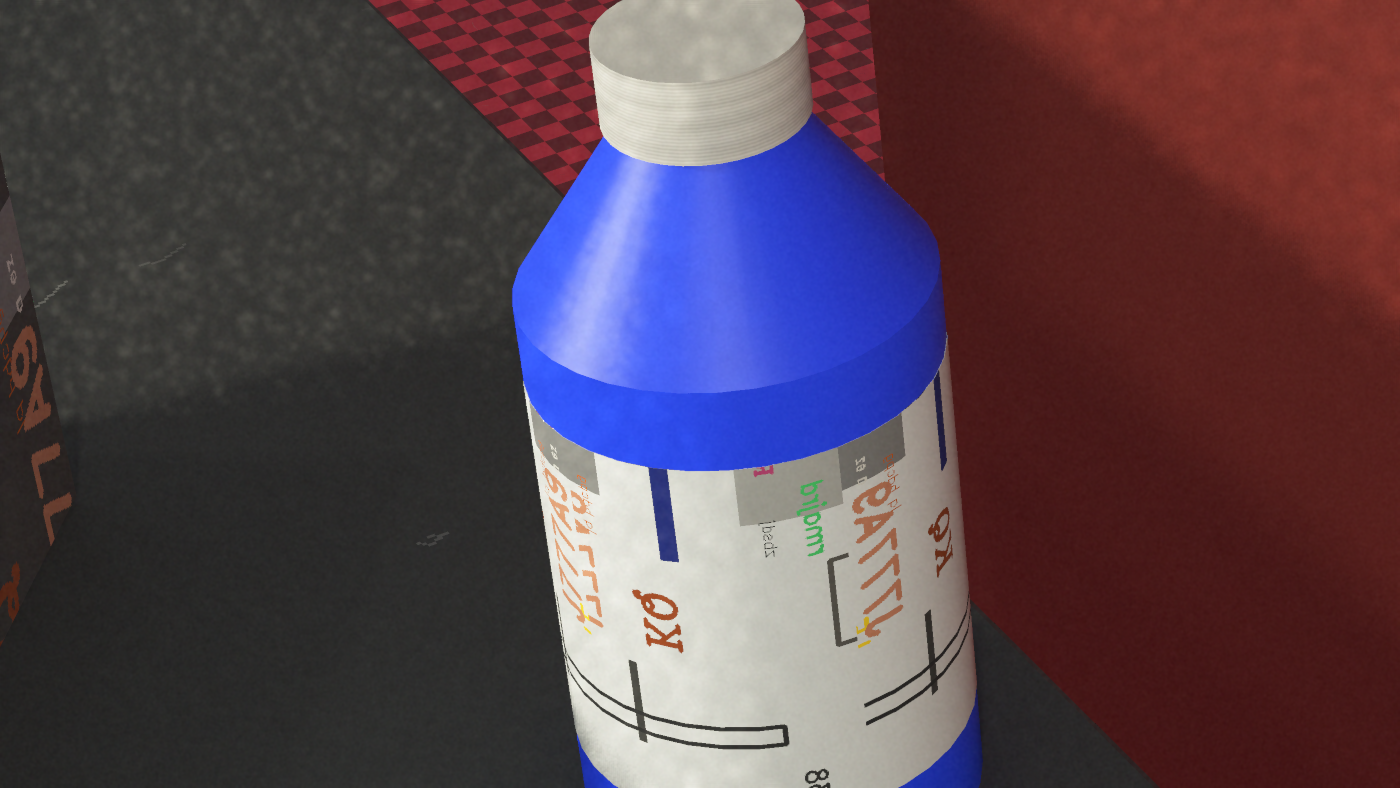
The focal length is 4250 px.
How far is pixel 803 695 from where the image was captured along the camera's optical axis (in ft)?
2.006

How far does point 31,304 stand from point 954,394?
17.87 inches

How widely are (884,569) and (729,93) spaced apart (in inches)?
2.99

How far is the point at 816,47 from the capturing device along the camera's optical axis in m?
2.806

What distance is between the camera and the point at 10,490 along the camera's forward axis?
0.710m

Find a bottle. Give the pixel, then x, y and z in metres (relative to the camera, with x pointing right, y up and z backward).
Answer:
[745,430], at (0.006, -0.005, -0.586)

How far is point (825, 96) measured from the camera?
2.749 meters

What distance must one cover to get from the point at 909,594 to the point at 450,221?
220 mm

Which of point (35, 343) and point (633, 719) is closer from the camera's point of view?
point (633, 719)

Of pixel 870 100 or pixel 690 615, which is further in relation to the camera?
pixel 870 100

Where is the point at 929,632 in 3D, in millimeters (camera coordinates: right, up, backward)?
(33, -35, -620)

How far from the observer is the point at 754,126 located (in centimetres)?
58.0

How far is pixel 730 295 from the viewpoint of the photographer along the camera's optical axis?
1.912 ft

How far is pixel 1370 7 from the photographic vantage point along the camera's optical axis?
866 millimetres

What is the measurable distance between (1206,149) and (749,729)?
14.59 inches

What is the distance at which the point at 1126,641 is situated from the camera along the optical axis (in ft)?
3.558

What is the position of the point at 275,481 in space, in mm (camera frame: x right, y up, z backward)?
(-74, -15, -740)

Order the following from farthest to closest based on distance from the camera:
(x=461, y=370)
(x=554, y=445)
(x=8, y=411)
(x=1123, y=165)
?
(x=1123, y=165)
(x=461, y=370)
(x=8, y=411)
(x=554, y=445)
